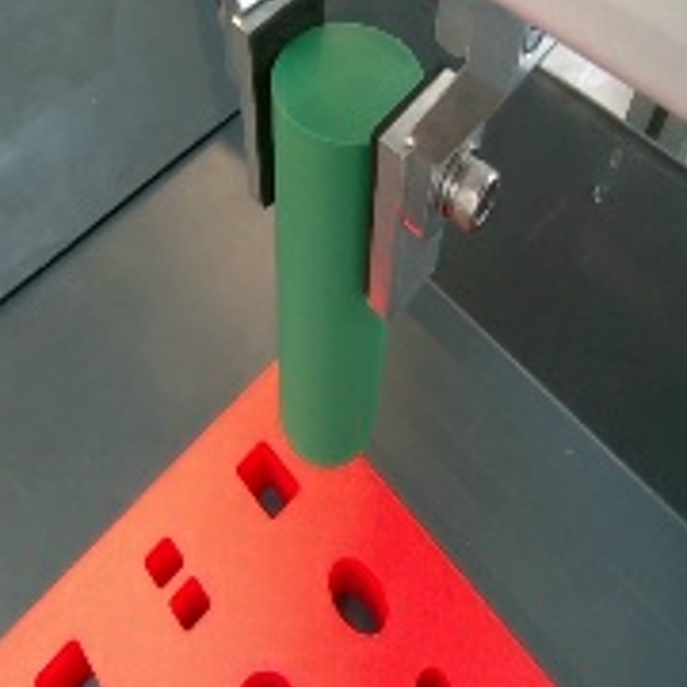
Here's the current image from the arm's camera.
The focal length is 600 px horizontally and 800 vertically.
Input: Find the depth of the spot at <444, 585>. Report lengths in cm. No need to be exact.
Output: 34 cm
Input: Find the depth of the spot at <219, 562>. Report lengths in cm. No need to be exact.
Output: 34 cm
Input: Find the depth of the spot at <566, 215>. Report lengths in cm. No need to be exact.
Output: 37 cm
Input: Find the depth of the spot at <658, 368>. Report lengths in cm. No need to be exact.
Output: 37 cm
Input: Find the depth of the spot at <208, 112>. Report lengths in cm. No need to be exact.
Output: 56 cm
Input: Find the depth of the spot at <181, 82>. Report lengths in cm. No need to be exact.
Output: 54 cm
